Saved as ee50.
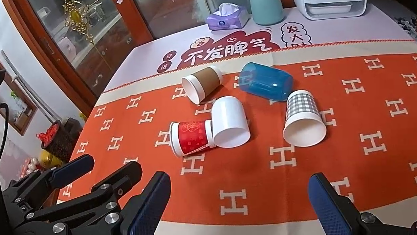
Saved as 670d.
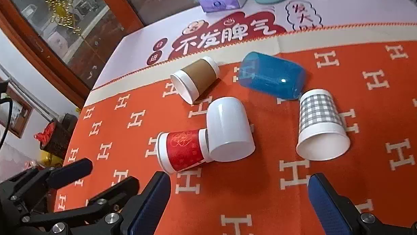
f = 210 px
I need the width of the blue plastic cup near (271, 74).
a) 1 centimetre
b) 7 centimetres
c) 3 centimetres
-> b)
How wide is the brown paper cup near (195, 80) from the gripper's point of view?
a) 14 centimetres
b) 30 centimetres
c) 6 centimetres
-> c)
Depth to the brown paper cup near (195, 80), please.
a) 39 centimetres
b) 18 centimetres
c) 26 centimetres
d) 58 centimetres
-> a)
